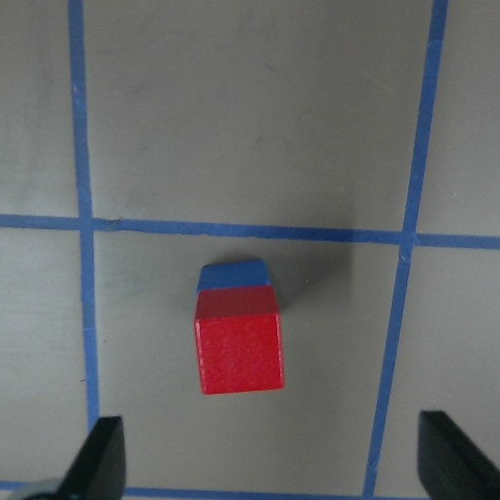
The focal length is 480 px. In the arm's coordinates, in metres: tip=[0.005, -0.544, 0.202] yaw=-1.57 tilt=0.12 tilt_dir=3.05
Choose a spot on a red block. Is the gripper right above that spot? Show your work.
Red block: at (241, 352)
Spot straight below the gripper: (255, 307)
Offset right in the picture: about -0.009 m
Offset up in the picture: about -0.024 m
Picture right, in the arm's axes = (cos(yaw), sin(yaw)) = (cos(-1.57), sin(-1.57)) = (0.001, -1.000)
Picture up, in the arm's axes = (-sin(yaw), cos(yaw)) = (1.000, 0.001)
Move = offset right * picture right + offset up * picture up = -0.009 * (0.001, -1.000) + (-0.024) * (1.000, 0.001) = (-0.024, 0.009) m
Target = tip + move = (0.005, -0.544) + (-0.024, 0.009) = (-0.019, -0.535) m
Distance to move = sqrt((-0.024)^2 + 0.009^2) = 0.026 m
Lined up (within 0.02 m)? 0.026 >= 0.02, so no
